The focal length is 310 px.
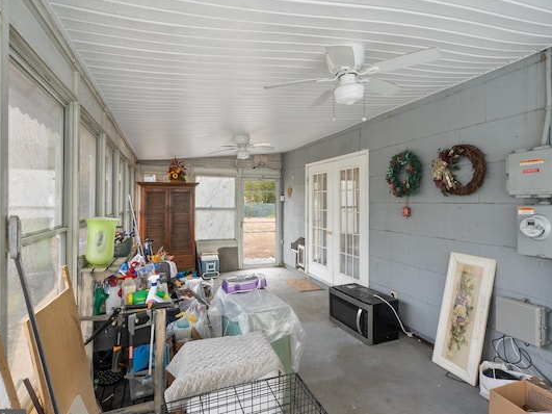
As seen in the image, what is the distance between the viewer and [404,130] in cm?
356

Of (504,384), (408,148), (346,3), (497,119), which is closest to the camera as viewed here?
(346,3)

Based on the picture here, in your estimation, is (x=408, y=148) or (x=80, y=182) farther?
(x=408, y=148)

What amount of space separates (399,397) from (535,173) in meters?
1.97

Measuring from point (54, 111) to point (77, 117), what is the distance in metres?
0.17

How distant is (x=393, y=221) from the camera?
373 cm

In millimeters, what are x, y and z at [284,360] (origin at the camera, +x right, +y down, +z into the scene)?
(66, 1146, 2308)

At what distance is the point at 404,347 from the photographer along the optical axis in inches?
127

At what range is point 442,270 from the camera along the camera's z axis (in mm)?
3081

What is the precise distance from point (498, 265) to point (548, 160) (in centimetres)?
95

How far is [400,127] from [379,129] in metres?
0.38

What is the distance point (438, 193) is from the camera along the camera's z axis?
314cm

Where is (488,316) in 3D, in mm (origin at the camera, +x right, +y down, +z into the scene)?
(1839, 950, 2614)

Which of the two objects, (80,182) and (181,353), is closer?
(181,353)

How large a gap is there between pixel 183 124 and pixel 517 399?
4.13 meters

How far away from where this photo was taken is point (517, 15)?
1778 mm

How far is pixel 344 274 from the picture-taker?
483 centimetres

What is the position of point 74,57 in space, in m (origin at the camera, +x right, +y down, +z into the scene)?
(-1.33, -0.99, 2.13)

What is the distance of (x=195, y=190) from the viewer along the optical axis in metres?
6.81

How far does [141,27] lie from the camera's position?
1.85 meters

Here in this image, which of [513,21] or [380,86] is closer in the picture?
[513,21]

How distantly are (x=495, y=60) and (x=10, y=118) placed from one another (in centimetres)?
317

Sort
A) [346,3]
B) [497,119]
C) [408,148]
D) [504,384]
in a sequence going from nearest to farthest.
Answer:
[346,3]
[504,384]
[497,119]
[408,148]
